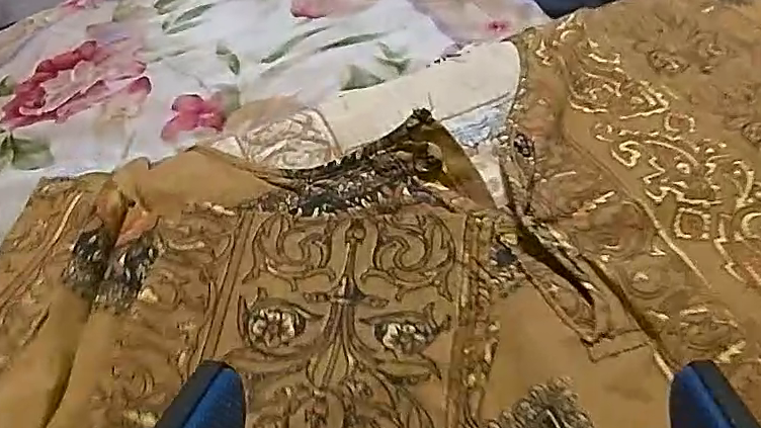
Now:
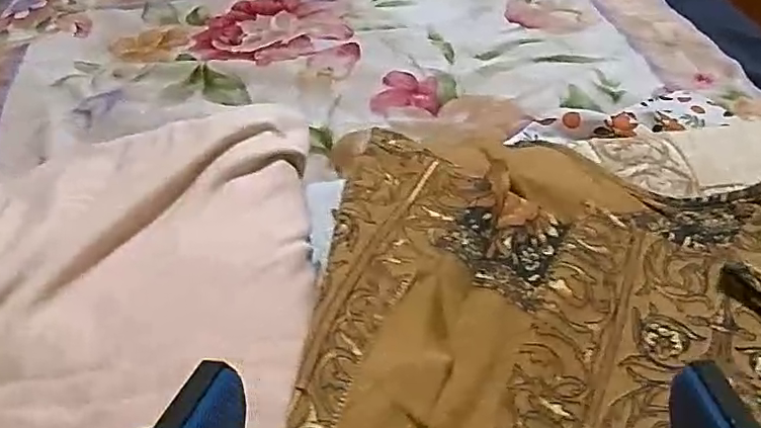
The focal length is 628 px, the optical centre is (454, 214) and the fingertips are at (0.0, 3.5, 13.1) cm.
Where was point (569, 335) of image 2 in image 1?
[158, 341]
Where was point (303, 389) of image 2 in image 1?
out of view
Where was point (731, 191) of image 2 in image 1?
[366, 145]
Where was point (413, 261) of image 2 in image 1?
[46, 297]
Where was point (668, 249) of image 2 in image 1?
[284, 225]
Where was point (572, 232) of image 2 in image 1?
[165, 236]
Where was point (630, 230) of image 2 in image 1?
[240, 216]
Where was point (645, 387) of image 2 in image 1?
[250, 381]
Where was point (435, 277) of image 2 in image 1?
[54, 311]
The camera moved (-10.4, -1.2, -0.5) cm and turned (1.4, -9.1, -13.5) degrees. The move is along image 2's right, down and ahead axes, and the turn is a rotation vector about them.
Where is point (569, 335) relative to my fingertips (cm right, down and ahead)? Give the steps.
Same point in image 1: (158, 341)
Lens distortion: too large to triangulate
Depth: about 19.4 cm
Right of the camera: about 3.7 cm
Down from the camera: about 3.8 cm
Offset = (right, down, depth) - fingertips = (3.7, 3.8, 19.4) - (0.0, 3.5, 13.1) = (3.7, 0.3, 6.3) cm
Between the fingers? no
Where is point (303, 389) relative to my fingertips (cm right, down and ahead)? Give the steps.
Same point in image 1: out of view, so can't triangulate
Depth: about 16.0 cm
Right of the camera: about -4.0 cm
Down from the camera: about 4.7 cm
Offset = (right, down, depth) - fingertips = (-4.0, 4.7, 16.0) - (0.0, 3.5, 13.1) = (-4.0, 1.2, 2.9) cm
Between the fingers? no
